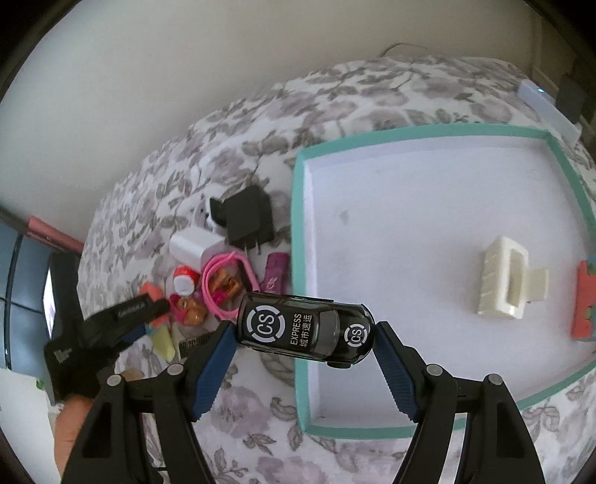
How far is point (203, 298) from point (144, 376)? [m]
0.200 meters

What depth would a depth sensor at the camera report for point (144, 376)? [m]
0.238 meters

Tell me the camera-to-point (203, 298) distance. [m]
0.178 meters

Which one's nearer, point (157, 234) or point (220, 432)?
Point (220, 432)

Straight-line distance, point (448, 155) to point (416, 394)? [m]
0.209 meters

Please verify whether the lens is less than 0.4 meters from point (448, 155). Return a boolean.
True

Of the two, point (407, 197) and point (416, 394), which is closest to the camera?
Point (416, 394)

